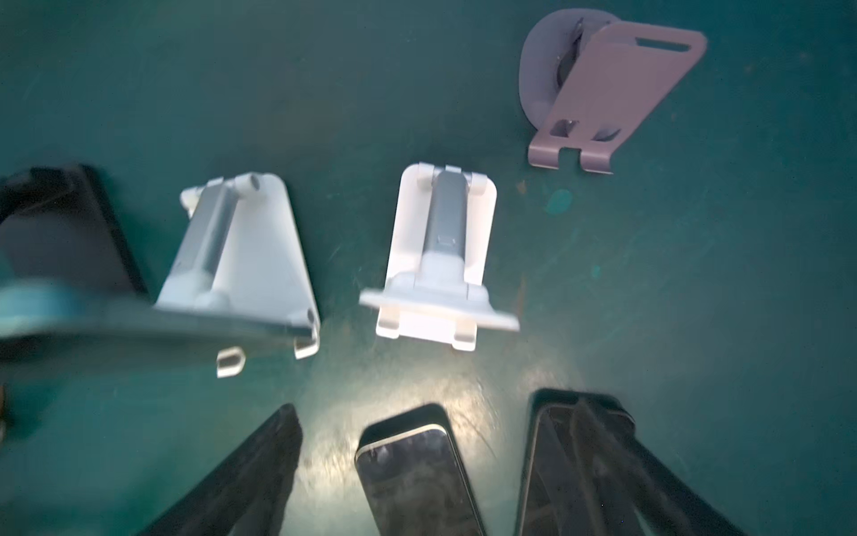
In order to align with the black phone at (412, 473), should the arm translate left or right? left
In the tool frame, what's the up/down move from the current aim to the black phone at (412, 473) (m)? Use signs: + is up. -0.146
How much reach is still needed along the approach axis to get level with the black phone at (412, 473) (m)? 0.071
